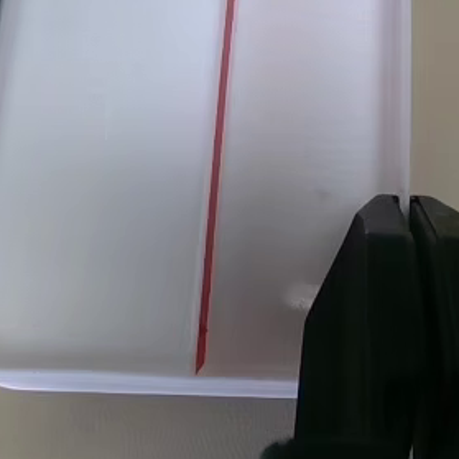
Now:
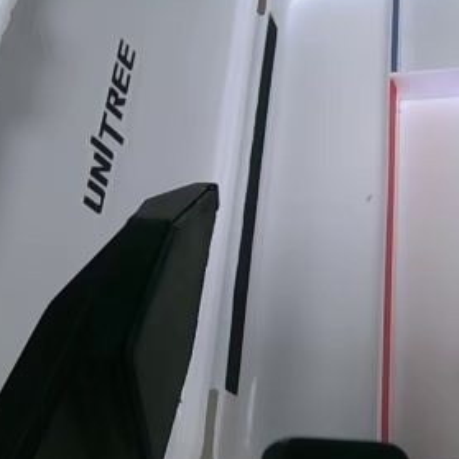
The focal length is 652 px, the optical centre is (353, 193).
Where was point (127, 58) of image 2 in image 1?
out of view
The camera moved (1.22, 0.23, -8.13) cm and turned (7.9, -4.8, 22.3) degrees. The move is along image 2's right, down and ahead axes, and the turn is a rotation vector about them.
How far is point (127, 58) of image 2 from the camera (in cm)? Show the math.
Same point in image 1: out of view, so can't triangulate
Depth ≈ 19.6 cm
